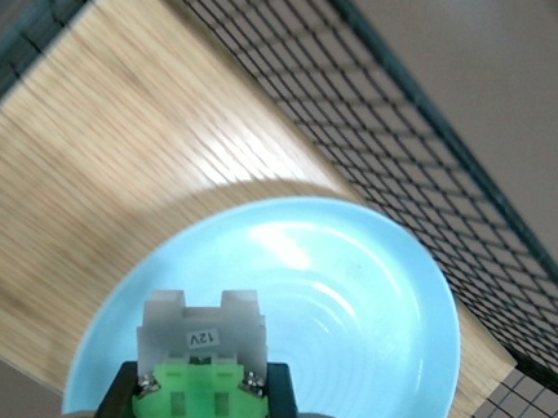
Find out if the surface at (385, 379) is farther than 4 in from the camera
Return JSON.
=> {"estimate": true}
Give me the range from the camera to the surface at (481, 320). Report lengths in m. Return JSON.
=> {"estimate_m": 0.358}
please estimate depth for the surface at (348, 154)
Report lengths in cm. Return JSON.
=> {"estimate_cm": 24.8}
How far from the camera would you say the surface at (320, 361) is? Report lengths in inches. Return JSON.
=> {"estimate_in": 9.1}
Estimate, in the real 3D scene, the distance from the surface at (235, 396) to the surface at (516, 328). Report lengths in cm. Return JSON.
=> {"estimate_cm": 23.8}
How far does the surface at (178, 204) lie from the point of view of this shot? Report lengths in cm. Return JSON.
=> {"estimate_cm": 20.1}
